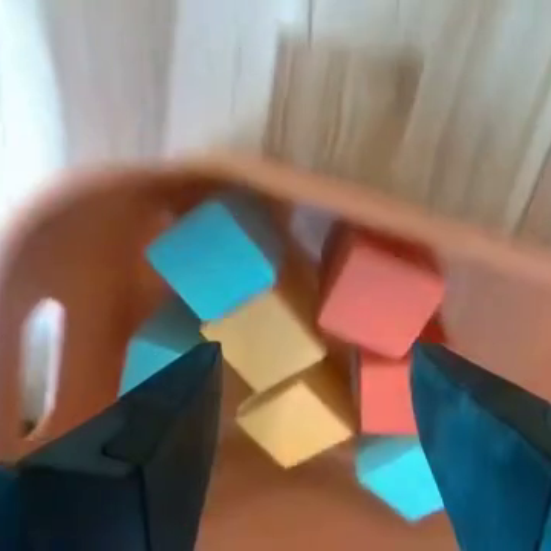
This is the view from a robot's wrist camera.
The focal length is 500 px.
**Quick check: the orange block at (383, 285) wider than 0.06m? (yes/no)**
no

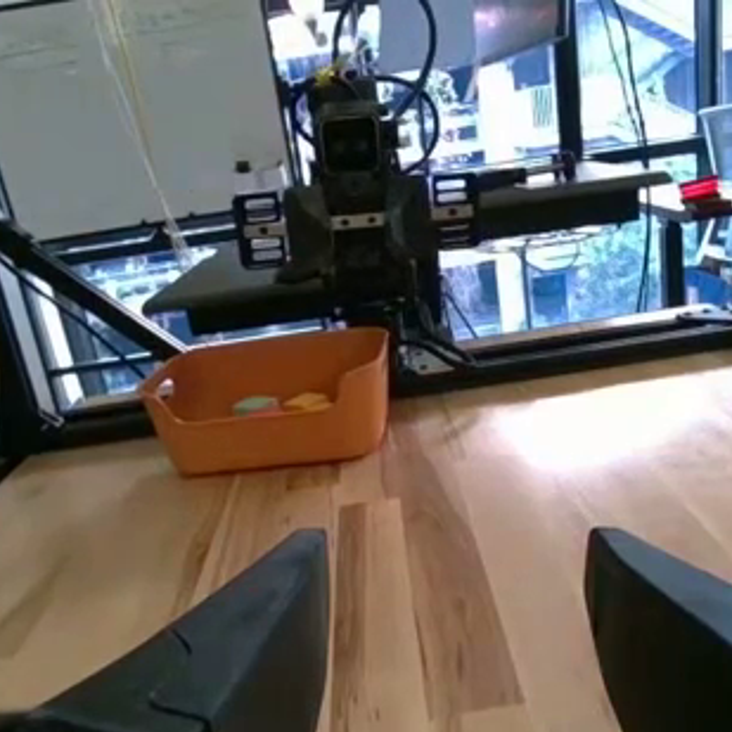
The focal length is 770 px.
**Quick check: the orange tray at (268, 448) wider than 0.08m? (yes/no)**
yes

